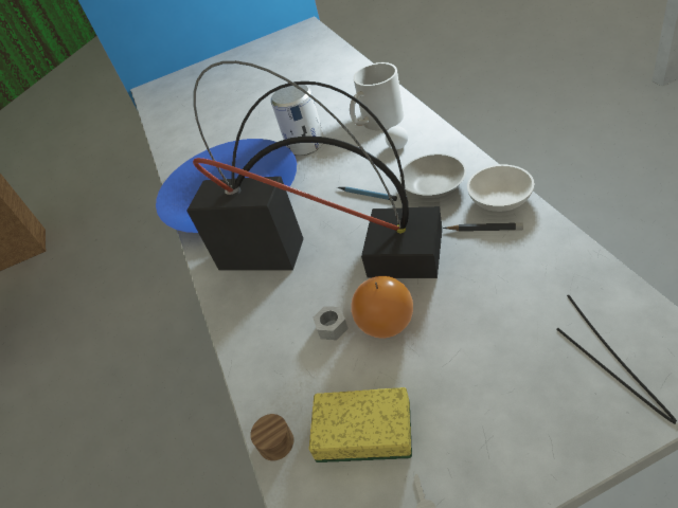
the depth at the ball @ (397,137) in inches? approximately 37.4 inches
How much distance separates the camera from the can @ (297,118) in inches? approximately 38.2 inches
Tell me how far it is between the can @ (297,118) and the sponge @ (361,425). [inches] approximately 22.6 inches
Please determine whether point (21,303) is closer to the camera than point (372,402). (Y/N) N
Please tell me the depth of the sponge @ (361,425) as seen from the camera. [inches] approximately 23.3 inches
